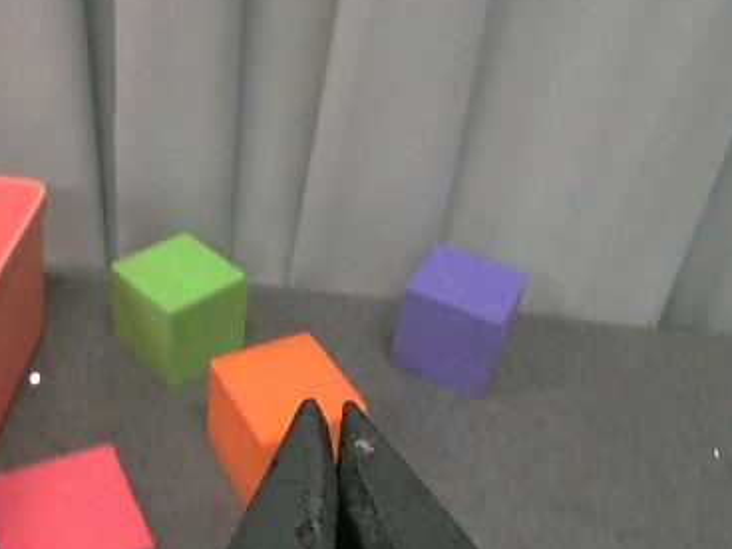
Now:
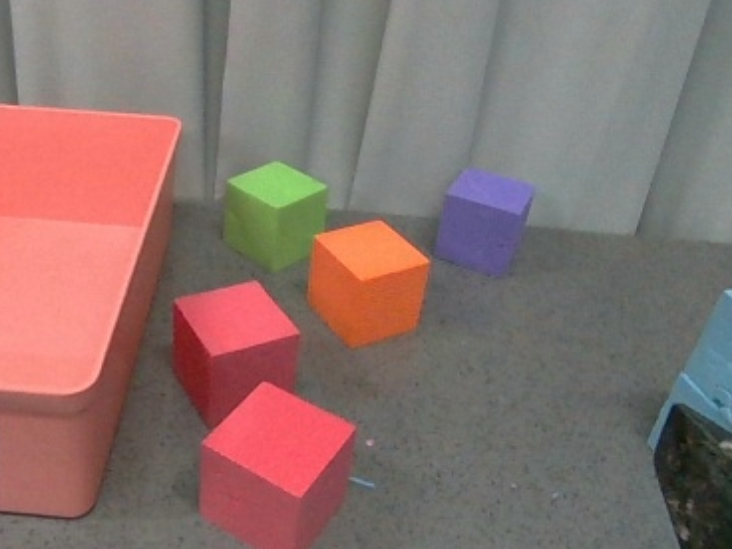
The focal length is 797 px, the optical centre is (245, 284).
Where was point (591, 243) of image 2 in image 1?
[600, 341]
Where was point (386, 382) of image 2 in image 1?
out of view
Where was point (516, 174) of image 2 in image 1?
[503, 248]
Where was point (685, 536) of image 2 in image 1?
on the gripper
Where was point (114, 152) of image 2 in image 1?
out of view
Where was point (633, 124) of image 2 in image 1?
[661, 192]
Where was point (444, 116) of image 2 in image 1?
[408, 176]
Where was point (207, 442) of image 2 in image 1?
out of view
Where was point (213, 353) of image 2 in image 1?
out of view
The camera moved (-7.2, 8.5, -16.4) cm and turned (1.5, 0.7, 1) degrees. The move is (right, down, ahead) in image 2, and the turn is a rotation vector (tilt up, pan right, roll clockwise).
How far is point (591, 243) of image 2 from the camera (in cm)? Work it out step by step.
In image 1: (600, 341)
Lens distortion: small
Without the rotation = (600, 341) rotated by (-1.5, -0.7, -1) degrees = (590, 356)
Parallax in y = 356 - 243 = 113 px
Pixels from centre = 356 - 284 = 72 px
Depth = (focal length * move down - pixels from centre * move ahead) / parallax = (797 * 8.5 - 72 * (-16.4)) / 113 = (6774.5 - (-1180.8)) / 113 = 7955.3 / 113 = 70.4 cm
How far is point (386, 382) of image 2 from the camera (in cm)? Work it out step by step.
In image 1: out of view, so can't triangulate
Depth by eye ~ 53.5 cm
